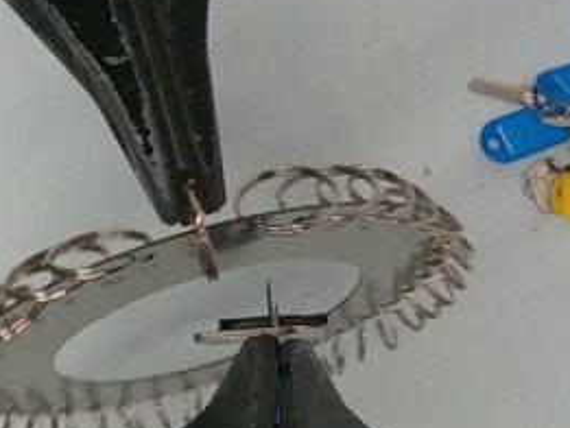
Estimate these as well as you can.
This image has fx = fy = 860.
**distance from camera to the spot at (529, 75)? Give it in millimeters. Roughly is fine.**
405mm

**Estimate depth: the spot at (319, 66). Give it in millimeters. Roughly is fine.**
387mm

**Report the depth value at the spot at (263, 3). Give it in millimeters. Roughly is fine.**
387mm

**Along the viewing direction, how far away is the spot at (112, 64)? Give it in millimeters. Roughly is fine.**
136mm

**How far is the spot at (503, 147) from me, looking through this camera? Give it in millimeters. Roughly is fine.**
391mm

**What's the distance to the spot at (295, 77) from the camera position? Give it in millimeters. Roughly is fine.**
384mm

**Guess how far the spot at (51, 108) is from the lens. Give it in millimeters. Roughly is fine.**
362mm

